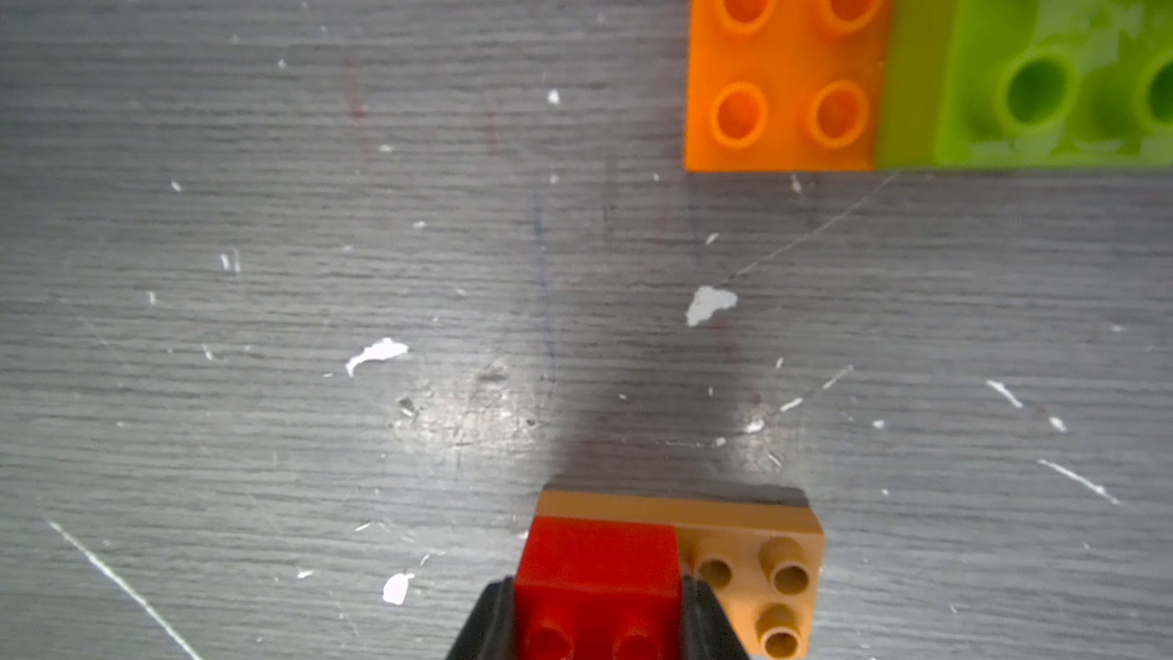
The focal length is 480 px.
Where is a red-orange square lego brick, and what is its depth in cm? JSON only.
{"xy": [787, 11], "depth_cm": 7.5}
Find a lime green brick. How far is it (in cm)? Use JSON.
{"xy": [1051, 57], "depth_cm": 5.6}
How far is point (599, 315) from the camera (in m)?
0.10
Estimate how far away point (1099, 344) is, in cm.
9.5
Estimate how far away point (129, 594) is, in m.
0.14
